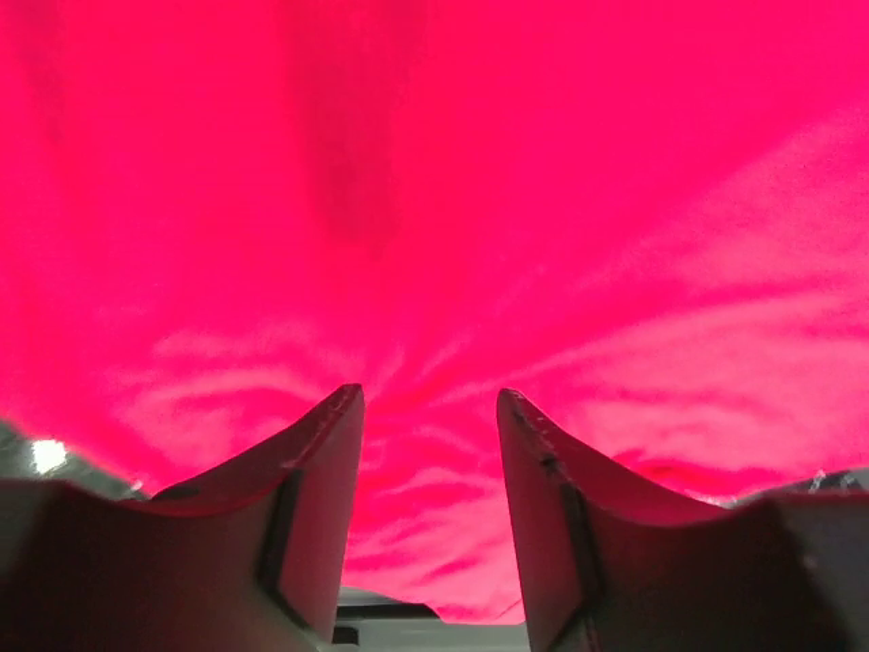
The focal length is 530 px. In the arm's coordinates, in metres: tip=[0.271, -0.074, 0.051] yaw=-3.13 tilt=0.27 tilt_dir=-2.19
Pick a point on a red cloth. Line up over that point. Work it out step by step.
Red cloth: pixel (592, 207)
Where the gripper would land: (414, 329)
Error right in the picture ≈ 0.053 m
Error up in the picture ≈ 0.040 m
Picture right, in the arm's axes = (cos(yaw), sin(yaw)) = (cos(-3.13), sin(-3.13)) = (-1.000, -0.012)
Picture up, in the arm's axes = (-sin(yaw), cos(yaw)) = (0.012, -1.000)
Move = error right × picture right + error up × picture up = 0.053 × (-1.000, -0.012) + 0.040 × (0.012, -1.000) = (-0.053, -0.041) m
New position = tip + move = (0.271, -0.074) + (-0.053, -0.041) = (0.218, -0.115) m
Length of the move = √((-0.053)² + (-0.041)²) = 0.067 m
Lined up already (within 0.02 m)? 0.067 ≥ 0.02, so no
